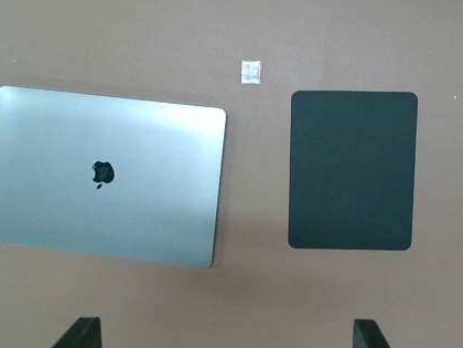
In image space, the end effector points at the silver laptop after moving up.
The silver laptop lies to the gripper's left.
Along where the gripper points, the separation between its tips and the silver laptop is 40cm.
